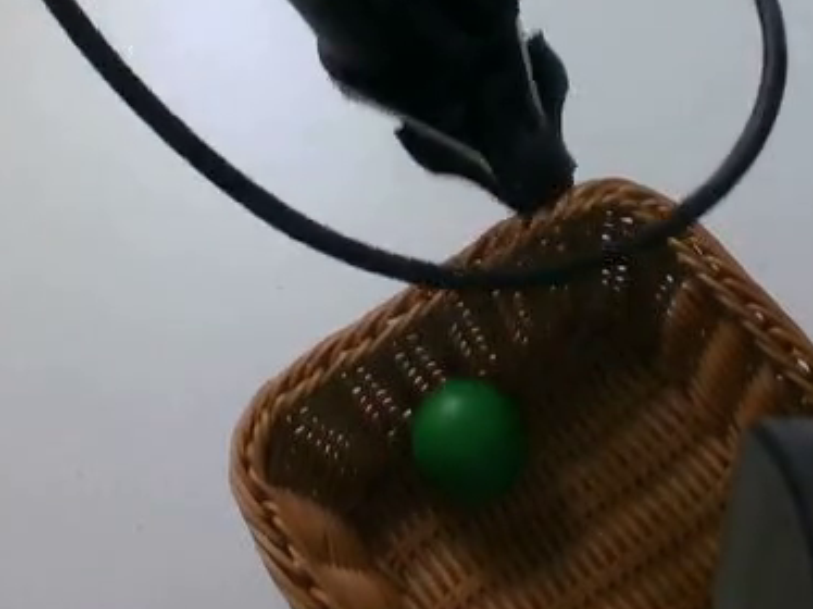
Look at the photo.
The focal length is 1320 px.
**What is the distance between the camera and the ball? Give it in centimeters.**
50.0

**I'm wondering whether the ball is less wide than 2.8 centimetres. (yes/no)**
no

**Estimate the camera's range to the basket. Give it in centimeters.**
50.5

